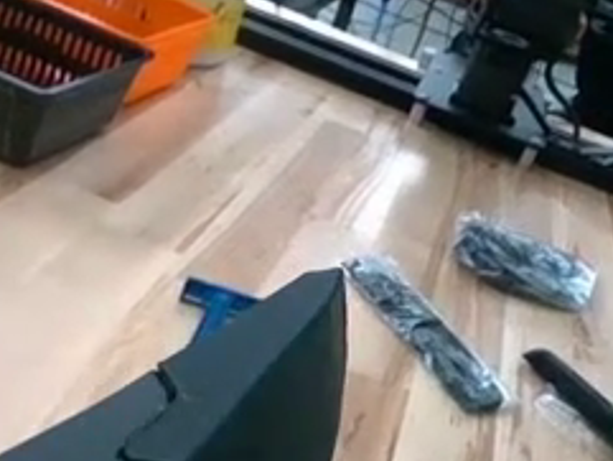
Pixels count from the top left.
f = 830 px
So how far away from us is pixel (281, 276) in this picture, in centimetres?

45.5 cm.

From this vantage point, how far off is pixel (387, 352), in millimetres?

420 mm.

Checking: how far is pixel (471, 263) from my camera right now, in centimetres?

51.8 cm.

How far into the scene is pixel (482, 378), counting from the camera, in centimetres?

41.4 cm.

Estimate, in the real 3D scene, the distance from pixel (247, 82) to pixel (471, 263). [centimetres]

27.7 cm.

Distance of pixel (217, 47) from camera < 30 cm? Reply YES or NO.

NO.

